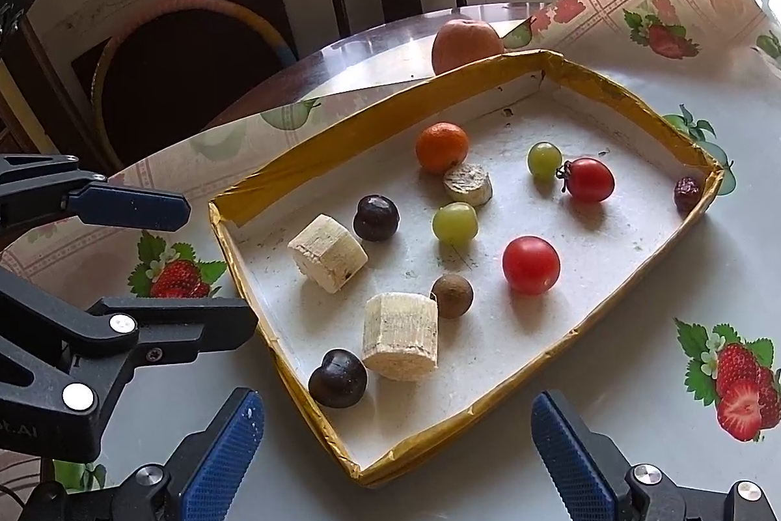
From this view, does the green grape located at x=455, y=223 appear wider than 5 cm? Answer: No
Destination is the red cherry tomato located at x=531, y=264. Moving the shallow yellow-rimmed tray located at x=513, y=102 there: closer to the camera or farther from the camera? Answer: Closer
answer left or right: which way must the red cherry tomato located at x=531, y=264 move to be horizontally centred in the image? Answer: Left
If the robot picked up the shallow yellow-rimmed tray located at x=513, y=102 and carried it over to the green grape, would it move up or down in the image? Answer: Down
